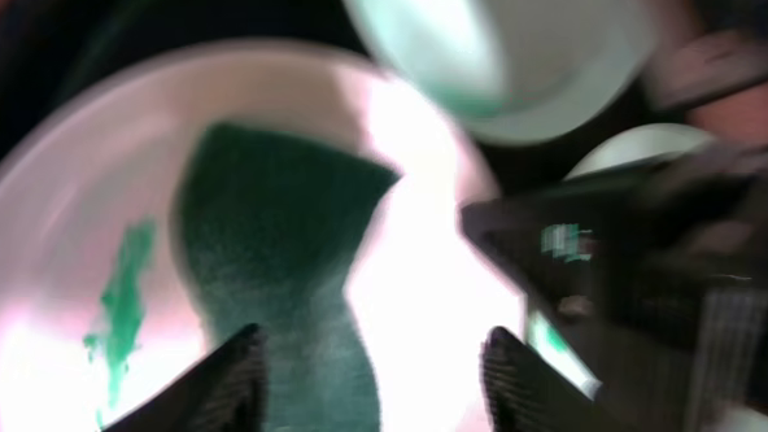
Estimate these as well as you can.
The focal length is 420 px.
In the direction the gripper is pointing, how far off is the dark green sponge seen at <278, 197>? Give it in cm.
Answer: I'd say 6.7 cm.
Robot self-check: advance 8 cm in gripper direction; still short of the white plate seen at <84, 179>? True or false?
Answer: False.
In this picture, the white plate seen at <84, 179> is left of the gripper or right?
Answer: Left.
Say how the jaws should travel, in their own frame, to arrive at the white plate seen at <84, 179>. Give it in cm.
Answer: The gripper should go 8.7 cm to the left, 2.2 cm up and 4.5 cm forward.
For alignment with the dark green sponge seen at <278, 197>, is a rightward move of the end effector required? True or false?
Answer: False.
